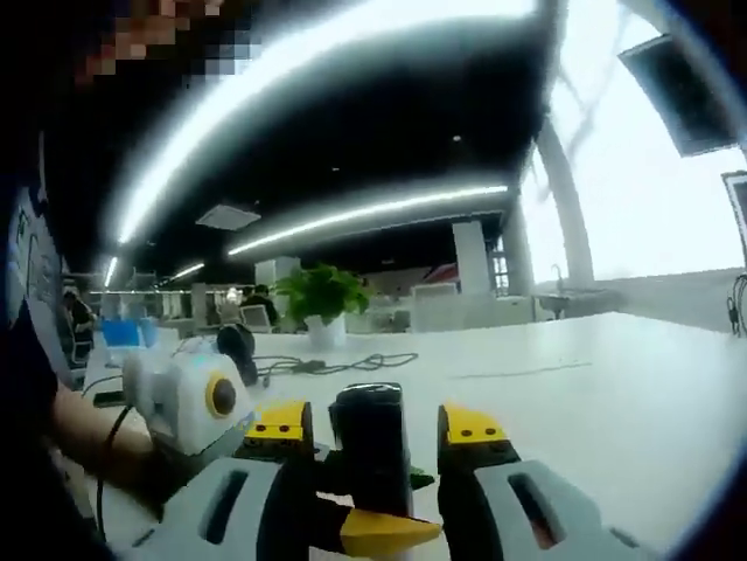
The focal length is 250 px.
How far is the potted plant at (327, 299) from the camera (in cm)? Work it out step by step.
Real span ≈ 25.9 cm
Edges: (298, 322), (355, 278)
Span in the image = sqrt((355 - 298)^2 + (322 - 278)^2) = 72 px
Depth = focal length * real span / span in the image = 250 * 25.9 / 72 = 89.9 cm
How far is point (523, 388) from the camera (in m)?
0.35
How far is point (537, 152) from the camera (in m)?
2.39
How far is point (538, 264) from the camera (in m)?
3.18
